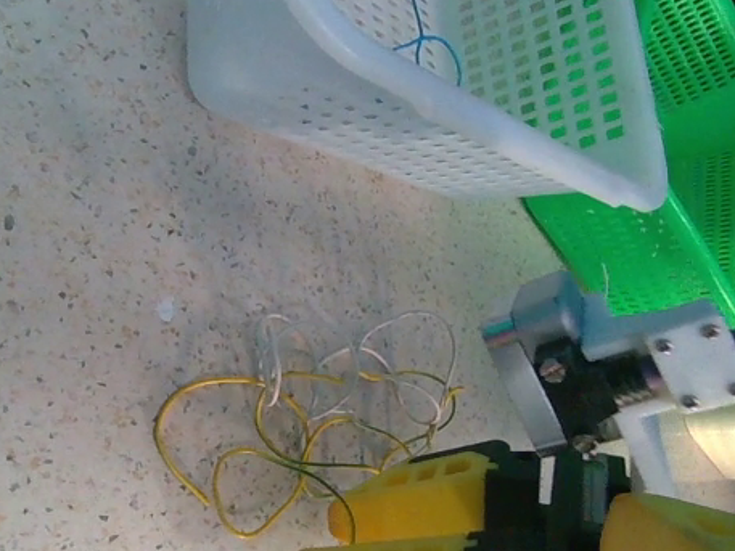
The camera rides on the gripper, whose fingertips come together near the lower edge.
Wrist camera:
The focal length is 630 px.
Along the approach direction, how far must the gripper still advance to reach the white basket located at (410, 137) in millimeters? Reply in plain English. The white basket located at (410, 137): 197 millimeters.
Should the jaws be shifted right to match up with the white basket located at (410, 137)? Yes.
